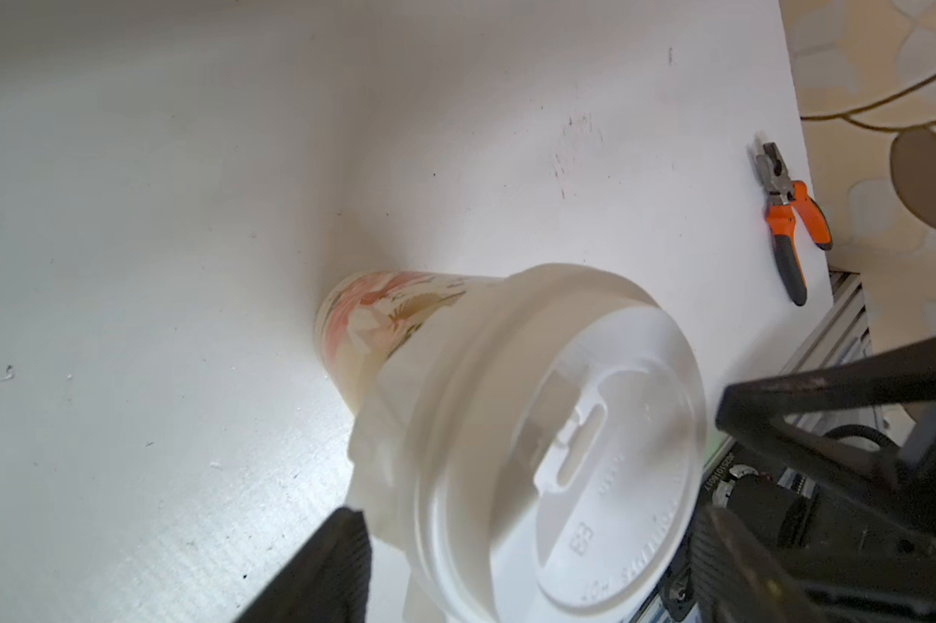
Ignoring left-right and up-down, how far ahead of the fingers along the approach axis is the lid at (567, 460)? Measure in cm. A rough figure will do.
2cm ahead.
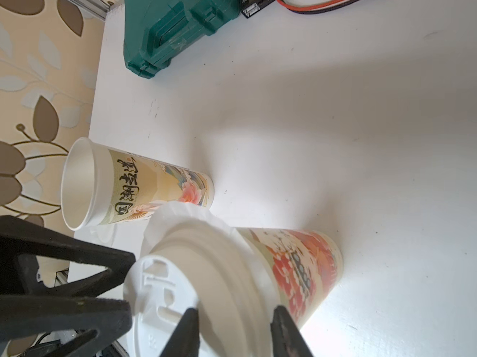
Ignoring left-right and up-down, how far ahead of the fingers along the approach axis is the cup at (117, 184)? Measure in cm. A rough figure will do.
15cm ahead.
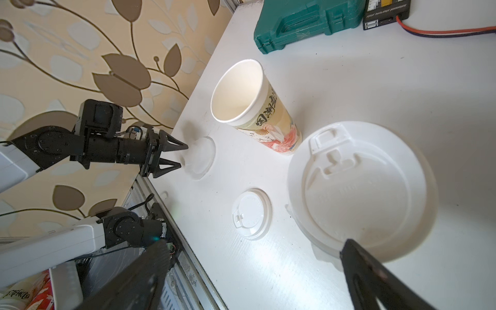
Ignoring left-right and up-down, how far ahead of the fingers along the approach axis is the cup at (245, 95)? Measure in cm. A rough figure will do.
19cm ahead.
